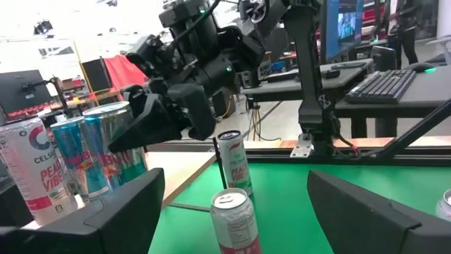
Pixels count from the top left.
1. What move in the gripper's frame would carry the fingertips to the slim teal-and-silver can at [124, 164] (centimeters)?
11.8 cm left, 7.4 cm down, 16.1 cm forward.
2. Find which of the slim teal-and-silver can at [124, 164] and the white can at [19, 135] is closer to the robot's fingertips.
The slim teal-and-silver can.
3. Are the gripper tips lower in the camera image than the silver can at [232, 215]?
No.
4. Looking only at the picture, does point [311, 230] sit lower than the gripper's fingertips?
Yes.
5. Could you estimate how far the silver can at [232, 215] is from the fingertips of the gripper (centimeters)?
24.8 cm.
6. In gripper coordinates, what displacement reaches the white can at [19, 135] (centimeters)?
26.2 cm left, 4.8 cm down, 19.2 cm forward.
